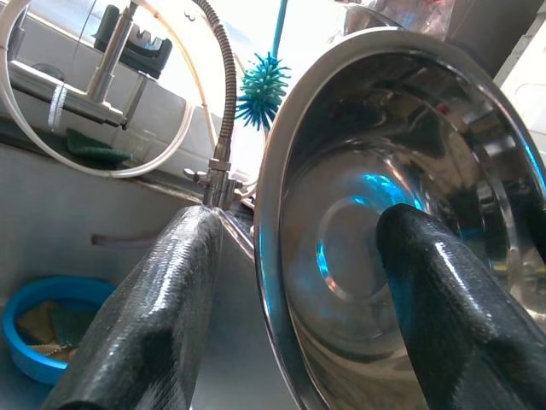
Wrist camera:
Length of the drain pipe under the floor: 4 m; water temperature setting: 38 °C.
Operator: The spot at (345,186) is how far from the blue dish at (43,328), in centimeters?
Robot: Close to 45.7 centimeters.
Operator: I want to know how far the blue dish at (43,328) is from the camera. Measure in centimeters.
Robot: About 42.1 centimeters from the camera.
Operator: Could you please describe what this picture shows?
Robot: Two black gripper fingers are positioned at a large shiny metal bowl over a sink, with hoses, a bristled blue-green brush and a blue tub nearby.
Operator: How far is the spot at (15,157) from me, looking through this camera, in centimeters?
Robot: Roughly 38.9 centimeters from the viewpoint.
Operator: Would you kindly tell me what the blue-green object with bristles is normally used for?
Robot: It is normally used for scrubbing things clean.
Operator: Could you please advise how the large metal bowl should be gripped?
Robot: Firmly, by its rim.
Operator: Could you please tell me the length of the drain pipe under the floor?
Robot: The drain pipe under the floor is 4 m long.
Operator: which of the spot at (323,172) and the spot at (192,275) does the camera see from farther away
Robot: the spot at (323,172)
